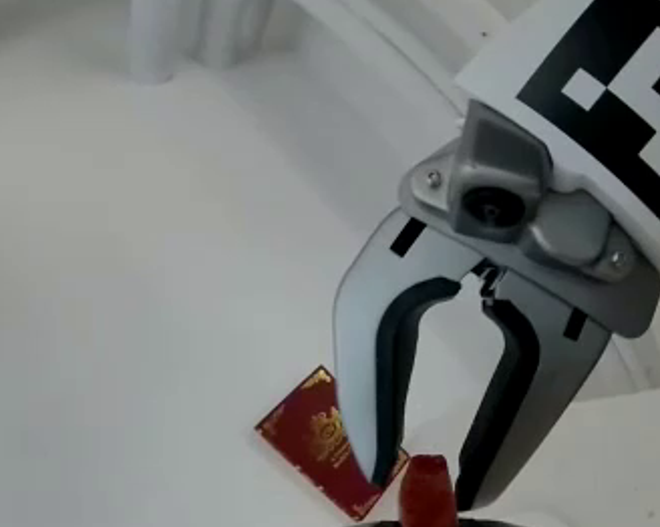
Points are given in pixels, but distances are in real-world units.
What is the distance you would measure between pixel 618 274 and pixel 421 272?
79mm

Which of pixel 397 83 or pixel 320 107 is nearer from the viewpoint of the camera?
pixel 397 83

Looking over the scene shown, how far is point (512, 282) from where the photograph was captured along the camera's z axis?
0.104 meters

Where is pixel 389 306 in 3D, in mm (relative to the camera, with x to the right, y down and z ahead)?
(23, 16, 118)

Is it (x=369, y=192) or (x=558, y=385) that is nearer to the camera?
(x=558, y=385)

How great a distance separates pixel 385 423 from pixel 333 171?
2.762 ft

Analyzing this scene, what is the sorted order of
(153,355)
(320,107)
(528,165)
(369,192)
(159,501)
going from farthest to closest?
(320,107) → (369,192) → (153,355) → (159,501) → (528,165)

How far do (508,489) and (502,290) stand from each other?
0.330m

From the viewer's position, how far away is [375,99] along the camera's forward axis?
924mm

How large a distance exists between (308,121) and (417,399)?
2.796 feet

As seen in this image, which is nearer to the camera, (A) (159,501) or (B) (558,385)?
(B) (558,385)

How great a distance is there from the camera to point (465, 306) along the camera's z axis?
81.2 cm

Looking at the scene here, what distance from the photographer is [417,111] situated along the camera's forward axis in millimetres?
662

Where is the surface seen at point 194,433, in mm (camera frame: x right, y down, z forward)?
(-263, 284, 494)

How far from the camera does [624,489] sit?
0.135m

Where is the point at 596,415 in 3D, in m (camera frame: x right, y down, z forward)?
(0.316, 0.165, 0.239)

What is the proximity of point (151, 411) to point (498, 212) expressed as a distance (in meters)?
0.616

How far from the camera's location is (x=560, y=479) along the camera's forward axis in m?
0.206

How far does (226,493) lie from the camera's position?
45.2 cm

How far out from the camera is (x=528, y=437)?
89 millimetres

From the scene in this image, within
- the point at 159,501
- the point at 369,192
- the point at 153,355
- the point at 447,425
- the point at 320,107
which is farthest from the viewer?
the point at 320,107

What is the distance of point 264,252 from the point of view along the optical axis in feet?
2.328

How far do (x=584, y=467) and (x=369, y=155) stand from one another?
3.143 ft
